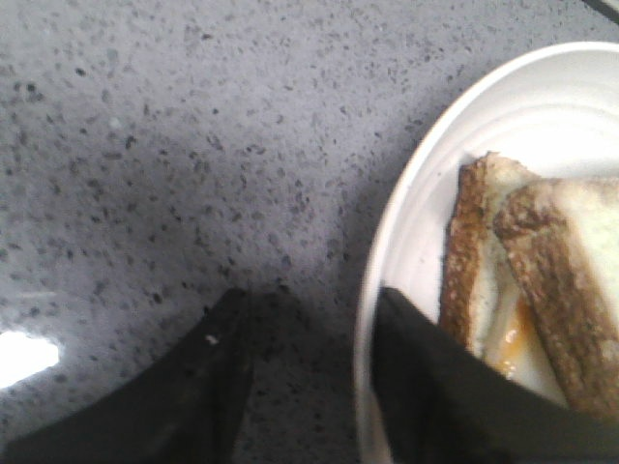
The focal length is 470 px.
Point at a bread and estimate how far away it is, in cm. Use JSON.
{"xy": [555, 226], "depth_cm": 11.2}
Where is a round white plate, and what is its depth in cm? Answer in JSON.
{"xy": [545, 110], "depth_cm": 16.4}
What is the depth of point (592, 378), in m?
0.107
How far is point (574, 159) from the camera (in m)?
0.174
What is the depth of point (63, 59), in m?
0.117
